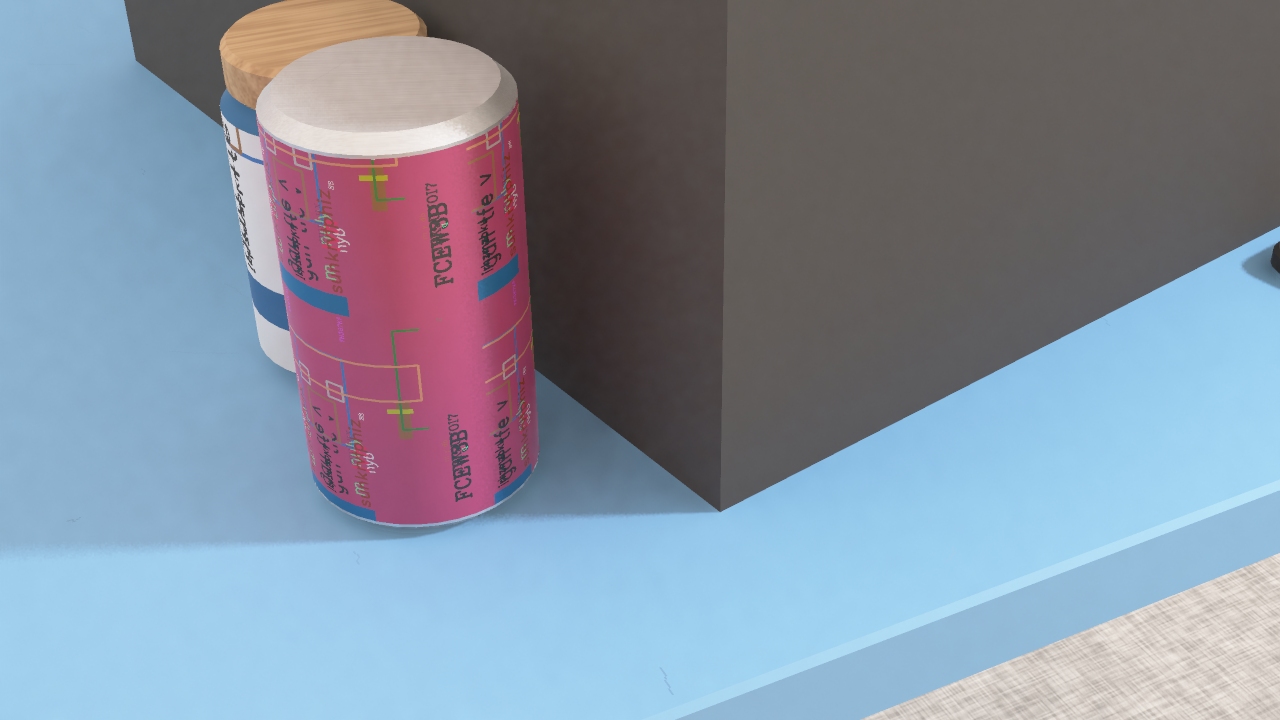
| point (138, 171) camera range (cm) | 65.4 |
| point (200, 15) camera distance (cm) | 66.1 |
| greater camera distance (point (415, 164), point (551, 221)) | point (551, 221) |
| depth at the can at (405, 275) (cm) | 42.2 |
| measured distance the can at (405, 275) to point (264, 538) (cm) | 9.7 |
| distance camera to point (0, 585) (cm) | 45.5 |
| sensor-to-point (264, 538) distance (cm) | 47.0 |
| straight-line distance point (138, 171) to point (200, 15) (cm) | 6.6 |
